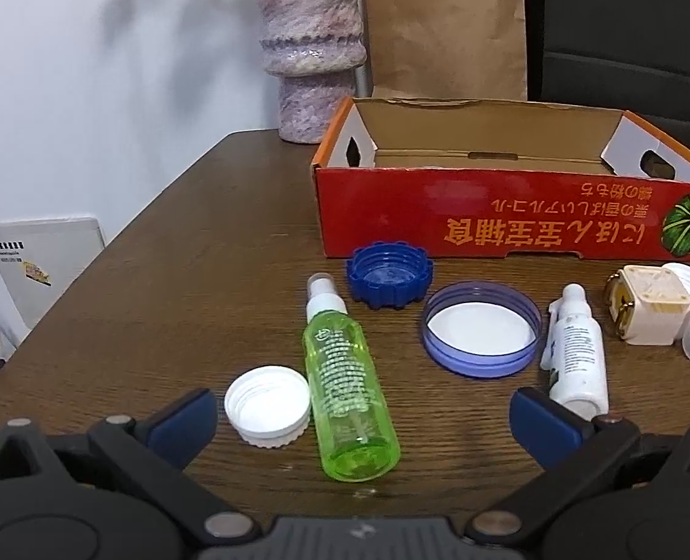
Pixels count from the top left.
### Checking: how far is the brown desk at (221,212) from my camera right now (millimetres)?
422mm

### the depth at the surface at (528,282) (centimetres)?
29.5cm

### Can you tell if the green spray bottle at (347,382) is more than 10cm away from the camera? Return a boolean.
True

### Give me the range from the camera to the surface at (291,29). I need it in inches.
18.8in

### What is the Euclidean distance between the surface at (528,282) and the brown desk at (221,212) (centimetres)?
28.1cm

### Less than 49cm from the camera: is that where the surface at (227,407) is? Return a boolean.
True

